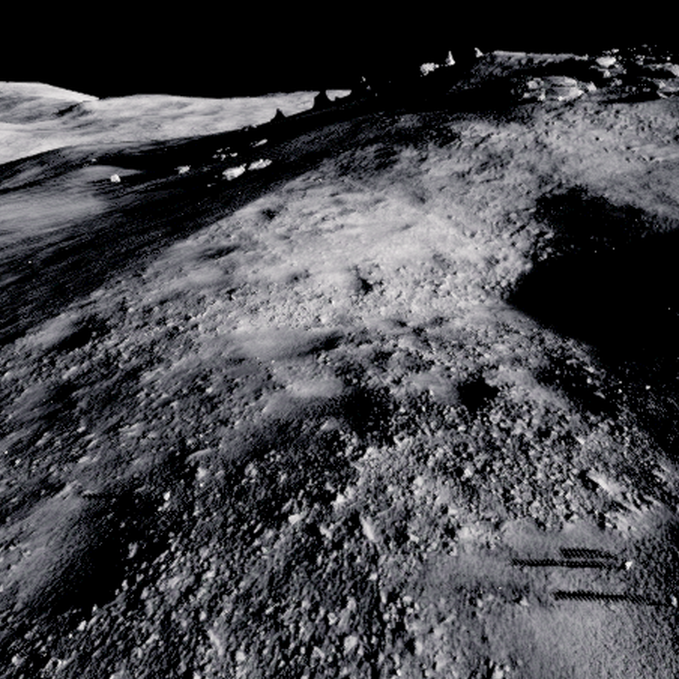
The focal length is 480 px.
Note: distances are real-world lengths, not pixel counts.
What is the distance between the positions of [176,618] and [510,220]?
11.2m

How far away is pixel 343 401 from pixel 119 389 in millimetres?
2321

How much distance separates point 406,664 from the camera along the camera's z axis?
1.94 metres

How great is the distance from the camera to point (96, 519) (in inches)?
118

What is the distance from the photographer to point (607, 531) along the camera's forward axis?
266 centimetres

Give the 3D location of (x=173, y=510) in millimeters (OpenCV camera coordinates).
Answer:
(-1060, 1091, 2993)

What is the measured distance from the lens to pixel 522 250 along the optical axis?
1022 centimetres

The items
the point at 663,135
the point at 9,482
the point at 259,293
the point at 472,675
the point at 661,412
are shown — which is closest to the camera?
the point at 472,675

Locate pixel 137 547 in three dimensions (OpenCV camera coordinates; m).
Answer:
(-1.18, 1.22, 2.72)

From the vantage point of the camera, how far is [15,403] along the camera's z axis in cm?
476

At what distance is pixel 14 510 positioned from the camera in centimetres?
317

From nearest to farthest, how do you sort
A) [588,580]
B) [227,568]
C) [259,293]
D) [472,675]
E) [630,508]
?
[472,675] → [588,580] → [227,568] → [630,508] → [259,293]

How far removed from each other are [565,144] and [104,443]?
57.3 feet

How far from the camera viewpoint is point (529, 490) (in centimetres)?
300

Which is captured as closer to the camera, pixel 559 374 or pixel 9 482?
pixel 9 482

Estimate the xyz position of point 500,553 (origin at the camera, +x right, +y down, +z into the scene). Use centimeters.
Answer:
(84, 112, 245)

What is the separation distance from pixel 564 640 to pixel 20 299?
885 cm

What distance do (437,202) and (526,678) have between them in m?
11.8

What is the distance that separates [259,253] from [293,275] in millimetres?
1389

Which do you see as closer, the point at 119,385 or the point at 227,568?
the point at 227,568

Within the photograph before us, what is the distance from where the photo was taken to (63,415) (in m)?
4.39

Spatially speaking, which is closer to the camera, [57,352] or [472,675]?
[472,675]

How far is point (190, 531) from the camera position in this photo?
110 inches
